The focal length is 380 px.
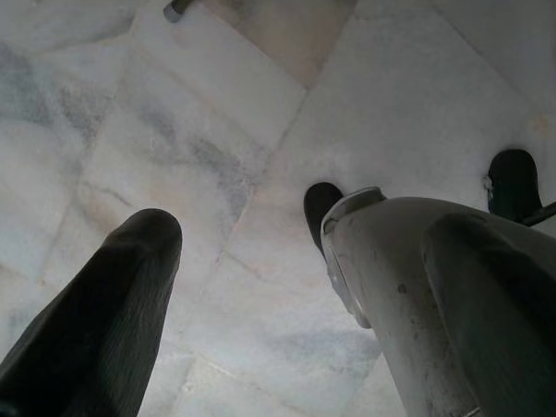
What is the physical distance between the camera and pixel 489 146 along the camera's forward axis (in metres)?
0.58

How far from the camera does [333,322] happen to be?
2.027 ft

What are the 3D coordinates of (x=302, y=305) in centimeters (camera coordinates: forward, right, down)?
(61.7, 4.0, 15.9)

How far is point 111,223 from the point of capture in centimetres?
62.1

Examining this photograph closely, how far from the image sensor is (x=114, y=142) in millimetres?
608

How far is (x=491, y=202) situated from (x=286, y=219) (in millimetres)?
317

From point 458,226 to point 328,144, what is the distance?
19.94 inches

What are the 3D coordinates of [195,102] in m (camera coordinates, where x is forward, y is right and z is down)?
(0.616, -0.135, -0.174)

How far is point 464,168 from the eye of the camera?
58.1cm

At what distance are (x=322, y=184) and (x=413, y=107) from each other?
0.605 ft

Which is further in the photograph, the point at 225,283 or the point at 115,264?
the point at 225,283

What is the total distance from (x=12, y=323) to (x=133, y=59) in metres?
0.50

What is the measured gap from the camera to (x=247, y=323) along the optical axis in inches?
24.64

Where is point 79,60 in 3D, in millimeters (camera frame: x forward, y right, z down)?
(623, -329, -246)

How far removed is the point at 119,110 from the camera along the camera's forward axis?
0.63 m

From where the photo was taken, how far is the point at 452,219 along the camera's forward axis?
9.7 cm

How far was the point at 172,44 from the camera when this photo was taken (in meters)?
0.61

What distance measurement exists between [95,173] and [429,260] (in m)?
0.62

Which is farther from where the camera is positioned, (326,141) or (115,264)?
(326,141)

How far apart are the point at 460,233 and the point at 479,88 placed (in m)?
0.59
